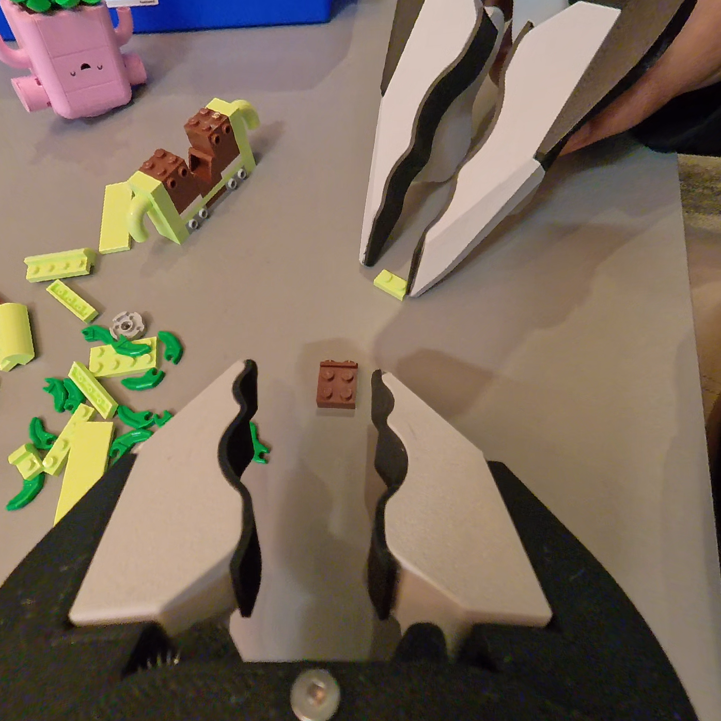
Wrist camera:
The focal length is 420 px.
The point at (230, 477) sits 8.3 centimeters from the camera.
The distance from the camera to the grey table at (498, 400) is 17.3 centimeters.
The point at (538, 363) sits 18.0 centimeters from the camera.
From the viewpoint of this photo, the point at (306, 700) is 4.5 centimeters away.
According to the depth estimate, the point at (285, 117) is 26.1 centimeters from the camera.
